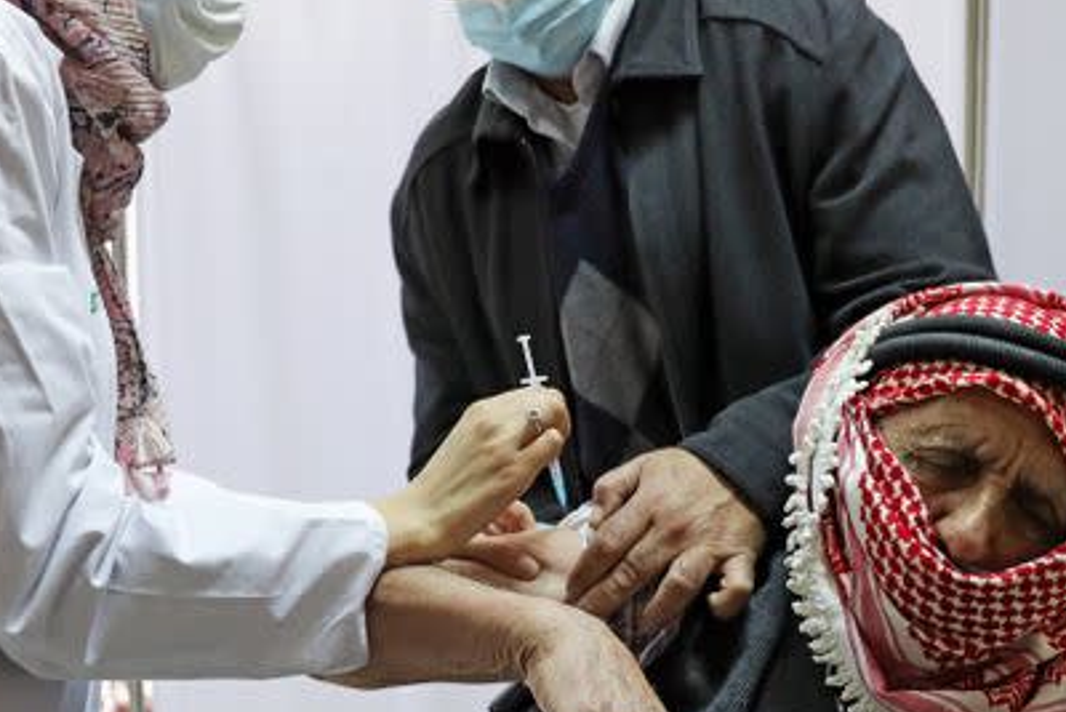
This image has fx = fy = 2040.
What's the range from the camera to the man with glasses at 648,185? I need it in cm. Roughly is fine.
133 cm from the camera.

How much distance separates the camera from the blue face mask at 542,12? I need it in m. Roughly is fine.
1.36 m or so.

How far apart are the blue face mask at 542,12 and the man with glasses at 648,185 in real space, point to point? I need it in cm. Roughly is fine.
About 14 cm, straight-line.

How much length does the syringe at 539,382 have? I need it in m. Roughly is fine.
It comes to about 0.12 m.

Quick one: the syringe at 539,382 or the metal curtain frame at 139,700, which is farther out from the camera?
The metal curtain frame.

